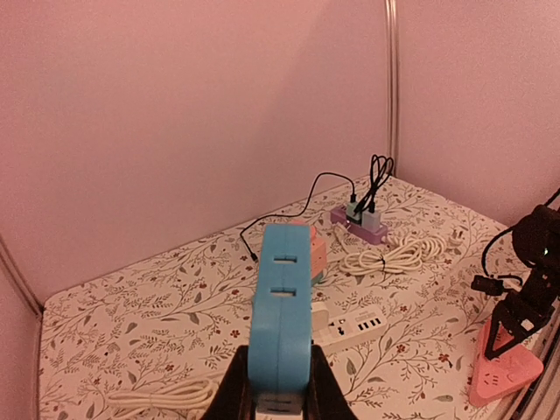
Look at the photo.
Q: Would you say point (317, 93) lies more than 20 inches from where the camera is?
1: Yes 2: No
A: 1: Yes
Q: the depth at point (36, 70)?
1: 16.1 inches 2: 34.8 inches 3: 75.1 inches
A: 1: 16.1 inches
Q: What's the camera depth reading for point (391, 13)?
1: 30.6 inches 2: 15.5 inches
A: 1: 30.6 inches
